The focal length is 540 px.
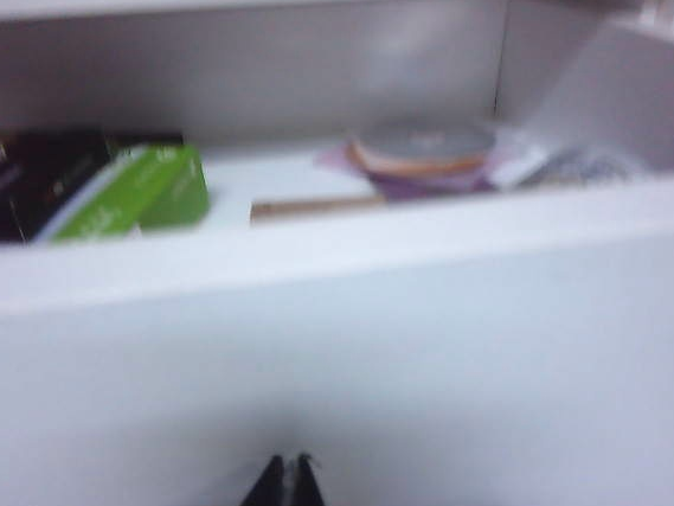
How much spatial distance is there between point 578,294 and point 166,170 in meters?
0.284

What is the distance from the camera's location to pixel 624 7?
36.3 cm

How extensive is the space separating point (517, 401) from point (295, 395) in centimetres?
5.1

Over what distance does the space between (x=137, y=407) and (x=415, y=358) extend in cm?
5.8

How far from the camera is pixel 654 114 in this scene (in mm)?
334

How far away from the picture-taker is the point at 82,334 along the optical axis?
0.333ft

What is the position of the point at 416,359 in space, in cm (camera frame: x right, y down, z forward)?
(1.7, 2.3, 11.3)

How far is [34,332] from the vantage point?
0.100 meters

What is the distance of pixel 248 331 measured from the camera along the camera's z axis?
105 mm

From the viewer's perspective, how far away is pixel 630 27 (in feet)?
1.123

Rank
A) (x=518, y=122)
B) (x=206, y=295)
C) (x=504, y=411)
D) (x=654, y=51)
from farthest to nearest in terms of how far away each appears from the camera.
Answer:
(x=518, y=122) > (x=654, y=51) > (x=504, y=411) > (x=206, y=295)

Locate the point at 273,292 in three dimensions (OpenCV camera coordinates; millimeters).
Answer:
(-12, 7, 102)

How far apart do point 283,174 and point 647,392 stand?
1.094ft

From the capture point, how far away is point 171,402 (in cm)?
11.0

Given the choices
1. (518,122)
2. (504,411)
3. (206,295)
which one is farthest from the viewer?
(518,122)

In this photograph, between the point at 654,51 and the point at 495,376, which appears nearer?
the point at 495,376

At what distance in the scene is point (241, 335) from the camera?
0.344 feet

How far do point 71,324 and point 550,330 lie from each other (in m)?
0.096

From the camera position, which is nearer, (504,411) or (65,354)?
(65,354)

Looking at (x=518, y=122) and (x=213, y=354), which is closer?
(x=213, y=354)

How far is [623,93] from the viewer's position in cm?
35.6

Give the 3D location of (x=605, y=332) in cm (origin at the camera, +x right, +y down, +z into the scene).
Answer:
(5.9, 1.7, 11.7)
